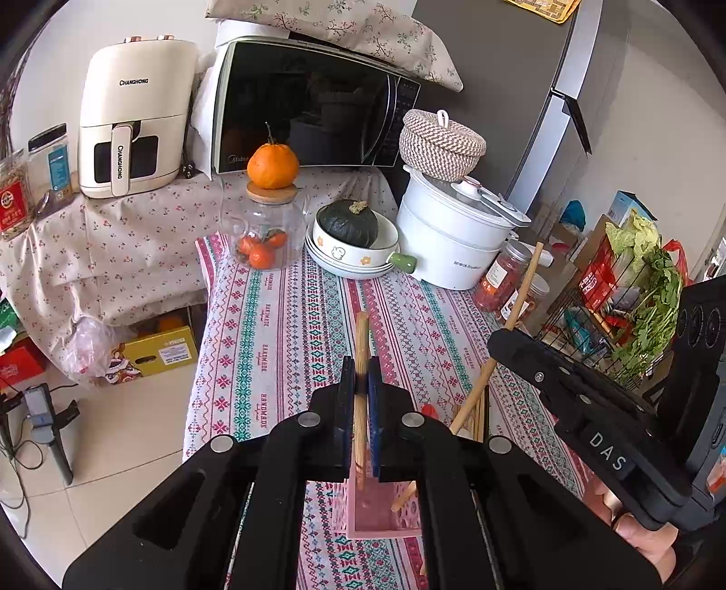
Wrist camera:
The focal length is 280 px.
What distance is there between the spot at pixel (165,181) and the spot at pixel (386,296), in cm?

46.6cm

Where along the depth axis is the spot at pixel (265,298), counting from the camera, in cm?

39.3cm

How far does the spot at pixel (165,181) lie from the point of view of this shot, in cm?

39.2cm

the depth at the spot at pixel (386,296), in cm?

47.4cm

